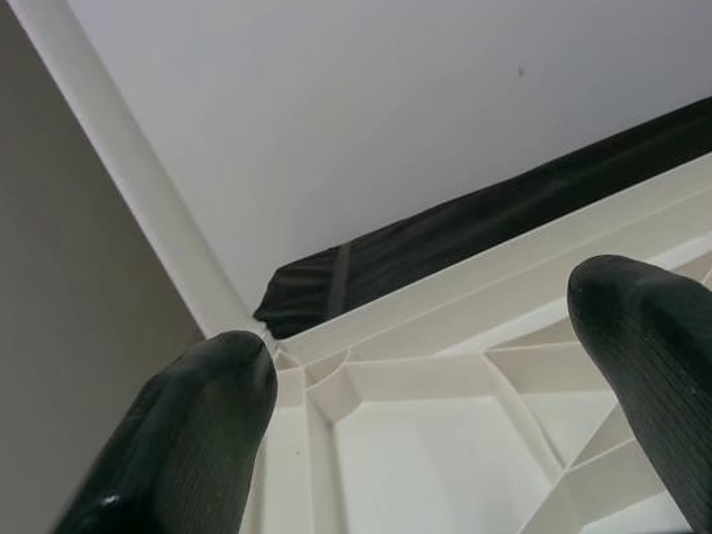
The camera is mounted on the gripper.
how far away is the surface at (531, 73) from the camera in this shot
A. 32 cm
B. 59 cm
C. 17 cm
B
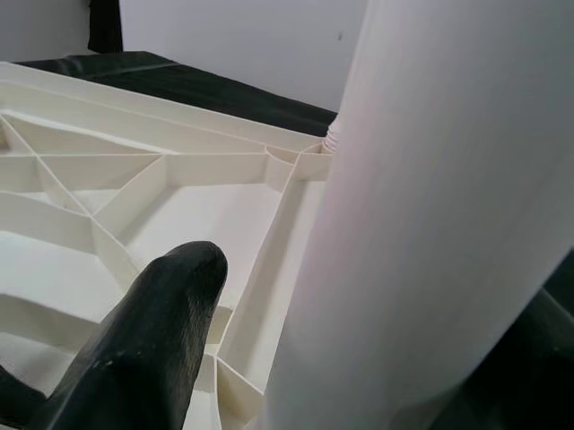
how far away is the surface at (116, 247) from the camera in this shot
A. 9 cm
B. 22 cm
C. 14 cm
B
